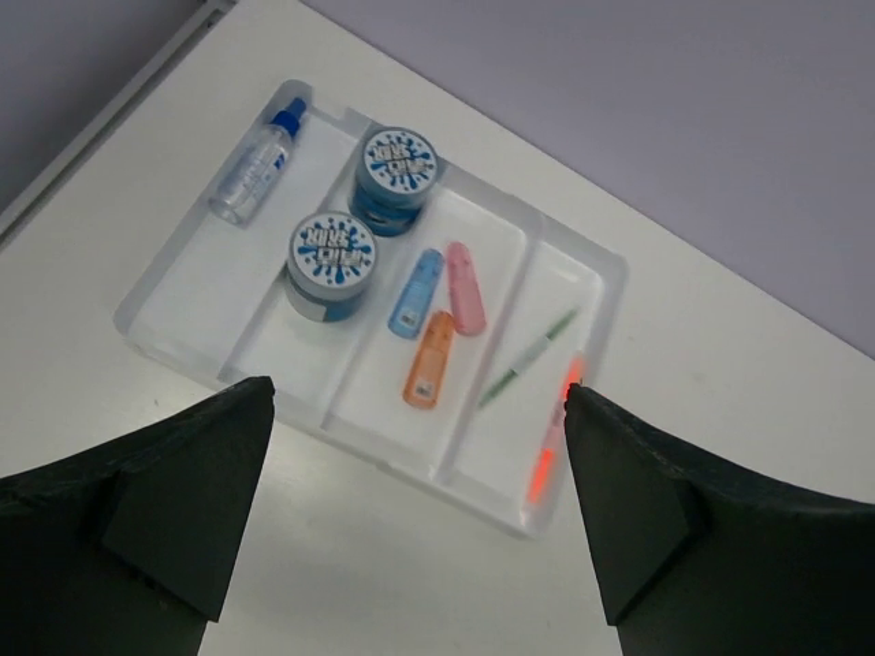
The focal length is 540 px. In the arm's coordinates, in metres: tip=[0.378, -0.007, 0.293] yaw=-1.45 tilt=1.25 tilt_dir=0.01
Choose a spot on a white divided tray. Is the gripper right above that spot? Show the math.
White divided tray: at (208, 310)
Where the gripper would land: (311, 475)
Error right in the image ~ -0.088 m
Error up in the image ~ 0.120 m
Image right, in the arm's axes = (cos(yaw), sin(yaw)) = (cos(-1.45), sin(-1.45)) = (0.121, -0.993)
Image up, in the arm's axes = (-sin(yaw), cos(yaw)) = (0.993, 0.121)
Move = error right * image right + error up * image up = -0.088 * (0.121, -0.993) + 0.120 * (0.993, 0.121) = (0.109, 0.102) m
Target = tip + move = (0.378, -0.007) + (0.109, 0.102) = (0.487, 0.095) m
Length of the move = sqrt(0.109**2 + 0.102**2) = 0.149 m
Lined up (within 0.02 m)? 0.149 >= 0.02, so no
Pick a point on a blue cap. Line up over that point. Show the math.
Blue cap: at (287, 119)
Where the gripper would land: (311, 475)
Error right in the image ~ -0.048 m
Error up in the image ~ 0.289 m
Image right, in the arm's axes = (cos(yaw), sin(yaw)) = (cos(-1.45), sin(-1.45)) = (0.121, -0.993)
Image up, in the arm's axes = (-sin(yaw), cos(yaw)) = (0.993, 0.121)
Move = error right * image right + error up * image up = -0.048 * (0.121, -0.993) + 0.289 * (0.993, 0.121) = (0.281, 0.083) m
Target = tip + move = (0.378, -0.007) + (0.281, 0.083) = (0.659, 0.076) m
Length of the move = sqrt(0.281**2 + 0.083**2) = 0.293 m
Lined up to begin with (within 0.02 m)? 0.293 >= 0.02, so no
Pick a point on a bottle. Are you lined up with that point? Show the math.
Bottle: at (244, 187)
Where the gripper would land: (311, 475)
Error right in the image ~ -0.073 m
Error up in the image ~ 0.216 m
Image right, in the arm's axes = (cos(yaw), sin(yaw)) = (cos(-1.45), sin(-1.45)) = (0.121, -0.993)
Image up, in the arm's axes = (-sin(yaw), cos(yaw)) = (0.993, 0.121)
Move = error right * image right + error up * image up = -0.073 * (0.121, -0.993) + 0.216 * (0.993, 0.121) = (0.206, 0.099) m
Target = tip + move = (0.378, -0.007) + (0.206, 0.099) = (0.584, 0.092) m
Length of the move = sqrt(0.206**2 + 0.099**2) = 0.229 m
Lined up (within 0.02 m)? 0.229 >= 0.02, so no
